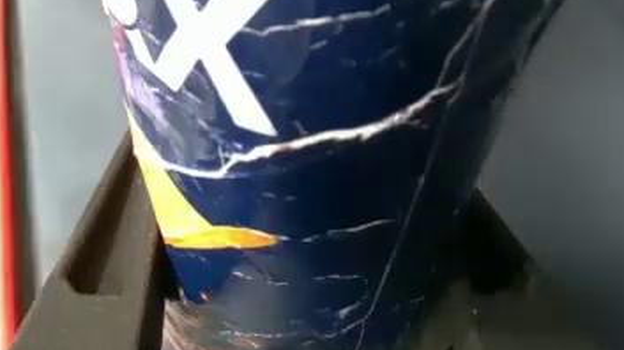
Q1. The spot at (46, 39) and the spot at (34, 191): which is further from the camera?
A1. the spot at (46, 39)

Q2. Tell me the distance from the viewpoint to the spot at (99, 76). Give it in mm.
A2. approx. 252 mm

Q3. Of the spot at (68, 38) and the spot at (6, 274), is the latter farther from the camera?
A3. no

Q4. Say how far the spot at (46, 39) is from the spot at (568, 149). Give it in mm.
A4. approx. 240 mm

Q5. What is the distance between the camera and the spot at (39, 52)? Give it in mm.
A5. approx. 259 mm

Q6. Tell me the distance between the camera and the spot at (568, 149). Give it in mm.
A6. approx. 252 mm

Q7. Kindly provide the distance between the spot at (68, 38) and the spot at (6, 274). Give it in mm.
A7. approx. 127 mm

